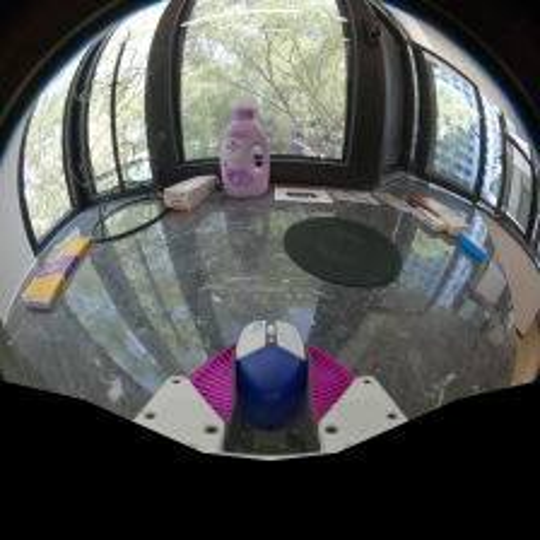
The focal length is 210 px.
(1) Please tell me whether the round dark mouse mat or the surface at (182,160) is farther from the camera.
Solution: the surface at (182,160)
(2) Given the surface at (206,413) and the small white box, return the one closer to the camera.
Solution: the surface at (206,413)
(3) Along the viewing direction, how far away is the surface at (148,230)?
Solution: 41.4cm
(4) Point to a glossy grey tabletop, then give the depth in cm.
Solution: (194,278), 28.9cm
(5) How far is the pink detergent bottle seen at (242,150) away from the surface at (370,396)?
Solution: 53.2cm
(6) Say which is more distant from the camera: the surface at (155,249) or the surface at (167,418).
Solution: the surface at (155,249)
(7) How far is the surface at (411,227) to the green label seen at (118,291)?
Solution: No green label in view, so I can't say.
